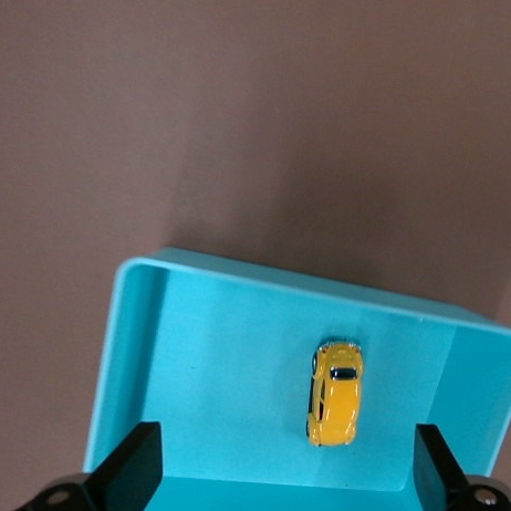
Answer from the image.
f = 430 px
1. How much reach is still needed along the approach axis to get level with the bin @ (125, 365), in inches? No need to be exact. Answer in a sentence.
The forward distance from the fingertips along the gripper's pointing direction to the bin @ (125, 365) is 6 inches.
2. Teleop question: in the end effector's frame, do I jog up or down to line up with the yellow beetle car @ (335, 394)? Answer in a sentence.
For pointing at the yellow beetle car @ (335, 394), the required vertical shift in the end effector's frame is down.
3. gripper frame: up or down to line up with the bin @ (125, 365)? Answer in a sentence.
For pointing at the bin @ (125, 365), the required vertical shift in the end effector's frame is down.
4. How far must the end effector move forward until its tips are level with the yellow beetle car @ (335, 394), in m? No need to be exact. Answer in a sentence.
The gripper's remaining advance to be level with the yellow beetle car @ (335, 394) is 0.22 meters.
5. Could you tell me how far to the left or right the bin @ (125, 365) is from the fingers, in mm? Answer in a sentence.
With respect to the gripper tips, the lateral displacement of the bin @ (125, 365) is 138 millimeters to the left.
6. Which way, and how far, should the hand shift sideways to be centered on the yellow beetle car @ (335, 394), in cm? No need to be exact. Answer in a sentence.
Measured sideways from the fingers, the position of the yellow beetle car @ (335, 394) is 3 centimeters to the right.
